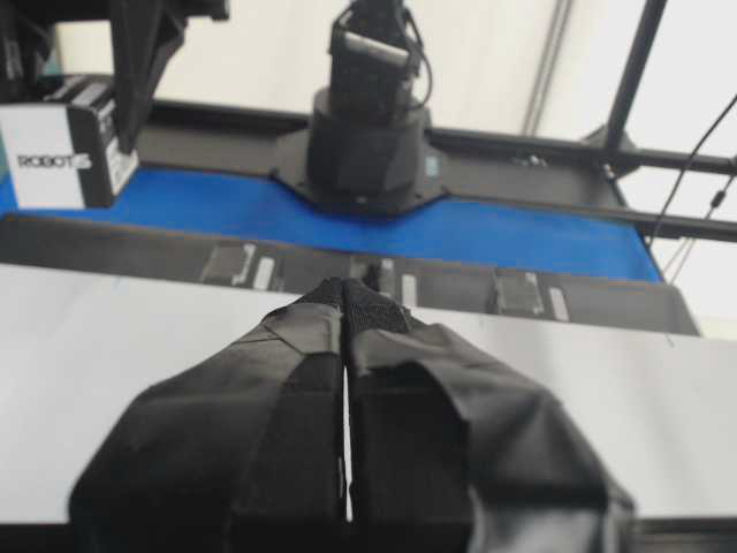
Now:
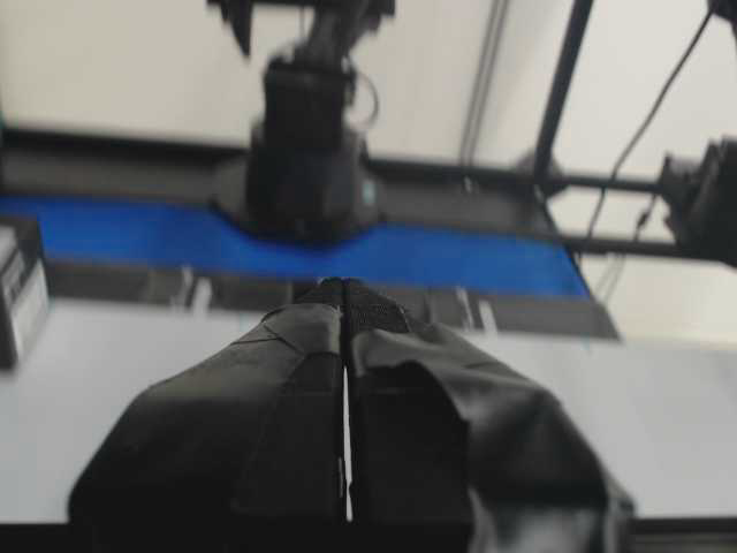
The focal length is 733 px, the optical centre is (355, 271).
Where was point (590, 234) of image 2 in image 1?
[663, 213]
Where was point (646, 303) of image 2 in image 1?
[714, 285]
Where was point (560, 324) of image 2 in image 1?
[631, 308]
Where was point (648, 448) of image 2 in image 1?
[731, 446]
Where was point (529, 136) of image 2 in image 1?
[601, 114]
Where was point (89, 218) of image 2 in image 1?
[152, 188]
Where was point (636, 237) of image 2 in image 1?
[709, 215]
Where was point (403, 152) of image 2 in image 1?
[466, 125]
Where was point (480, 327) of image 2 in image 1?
[550, 311]
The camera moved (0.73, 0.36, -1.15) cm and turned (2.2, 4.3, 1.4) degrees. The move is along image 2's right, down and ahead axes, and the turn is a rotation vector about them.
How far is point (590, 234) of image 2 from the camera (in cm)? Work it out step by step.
Match in image 1: (663, 213)
Lens distortion: small
Without the rotation = (663, 213) rotated by (-2.2, -4.3, -1.4) degrees = (598, 236)
Disparity in x = 598 − 590 = 8 px, too small to triangulate
Depth ≈ 86.5 cm
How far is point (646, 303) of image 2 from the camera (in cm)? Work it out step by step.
Match in image 1: (714, 285)
Lens distortion: small
Without the rotation = (714, 285) rotated by (-2.2, -4.3, -1.4) degrees = (649, 304)
Disparity in x = 649 − 646 = 3 px, too small to triangulate
Depth ≈ 191.7 cm
